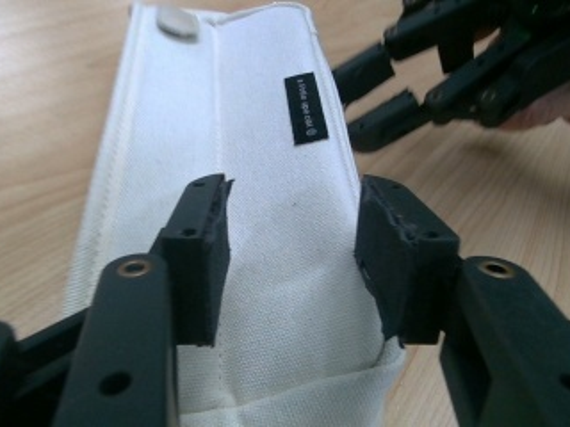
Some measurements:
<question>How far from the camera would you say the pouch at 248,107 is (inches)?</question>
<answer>The depth is 7.6 inches.</answer>
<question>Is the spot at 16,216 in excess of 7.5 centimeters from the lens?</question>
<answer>yes</answer>
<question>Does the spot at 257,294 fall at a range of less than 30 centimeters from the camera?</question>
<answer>yes</answer>
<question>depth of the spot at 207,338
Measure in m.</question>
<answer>That's 0.085 meters.</answer>
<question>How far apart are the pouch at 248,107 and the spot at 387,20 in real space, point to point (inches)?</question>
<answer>~9.5 inches</answer>
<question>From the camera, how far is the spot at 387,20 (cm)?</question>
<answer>I'd estimate 36.4 centimeters.</answer>
